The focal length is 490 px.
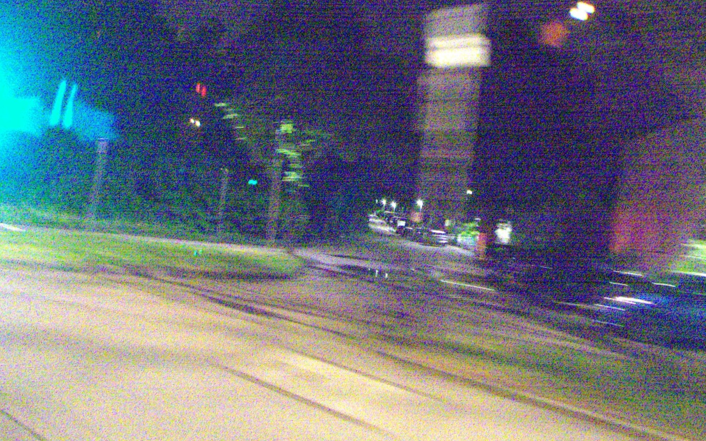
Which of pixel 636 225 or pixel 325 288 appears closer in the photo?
pixel 325 288

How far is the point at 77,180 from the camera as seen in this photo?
25725 millimetres

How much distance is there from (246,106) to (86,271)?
32.6 ft

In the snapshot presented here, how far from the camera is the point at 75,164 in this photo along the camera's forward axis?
26.2 m

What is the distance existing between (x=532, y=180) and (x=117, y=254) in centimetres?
2127

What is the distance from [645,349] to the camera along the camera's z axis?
8.88m

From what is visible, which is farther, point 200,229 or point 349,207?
point 349,207

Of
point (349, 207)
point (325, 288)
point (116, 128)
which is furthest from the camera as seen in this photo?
point (349, 207)

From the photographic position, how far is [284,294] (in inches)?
394

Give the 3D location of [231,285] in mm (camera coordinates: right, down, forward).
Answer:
(-2540, 1312, 10387)

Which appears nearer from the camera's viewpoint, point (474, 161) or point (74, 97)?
point (474, 161)

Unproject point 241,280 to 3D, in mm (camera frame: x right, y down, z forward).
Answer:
(-2561, 1341, 11443)

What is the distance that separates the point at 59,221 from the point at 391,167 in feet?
50.8

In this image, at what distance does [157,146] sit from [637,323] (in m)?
26.8

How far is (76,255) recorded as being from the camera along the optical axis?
9.64m

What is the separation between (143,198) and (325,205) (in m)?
23.3

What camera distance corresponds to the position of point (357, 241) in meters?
47.1

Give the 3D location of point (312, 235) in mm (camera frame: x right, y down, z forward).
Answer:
(-3858, 1395, 47770)

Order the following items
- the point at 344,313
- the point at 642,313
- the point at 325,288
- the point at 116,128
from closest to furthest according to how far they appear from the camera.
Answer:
the point at 344,313, the point at 642,313, the point at 325,288, the point at 116,128

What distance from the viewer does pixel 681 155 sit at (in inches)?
898

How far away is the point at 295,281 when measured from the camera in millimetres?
12575

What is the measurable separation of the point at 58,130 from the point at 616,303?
2773cm

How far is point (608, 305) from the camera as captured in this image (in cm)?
988
